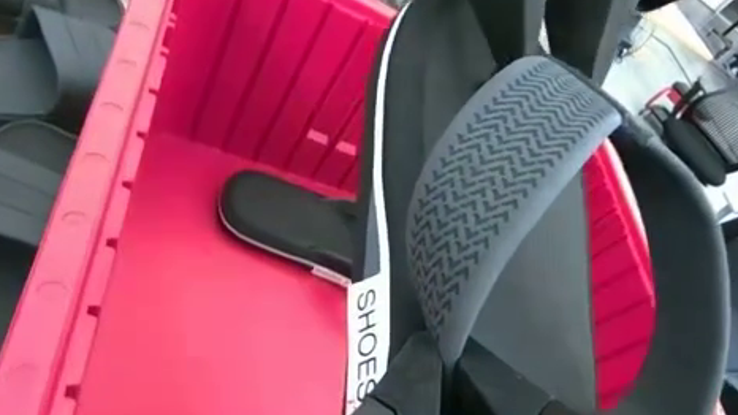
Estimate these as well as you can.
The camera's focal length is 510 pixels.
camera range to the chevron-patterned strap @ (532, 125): 0.108 m.
